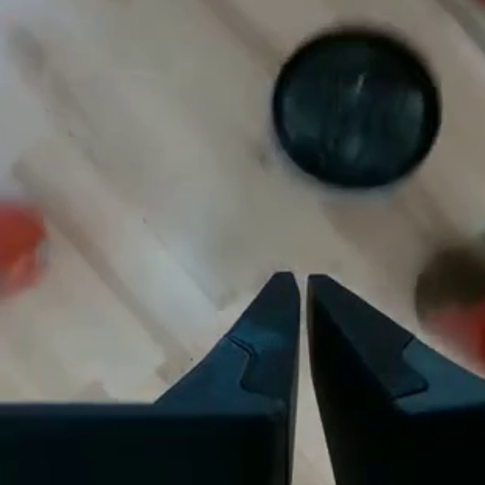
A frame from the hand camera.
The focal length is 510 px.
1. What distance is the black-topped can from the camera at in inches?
6.3
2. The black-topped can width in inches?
2.1
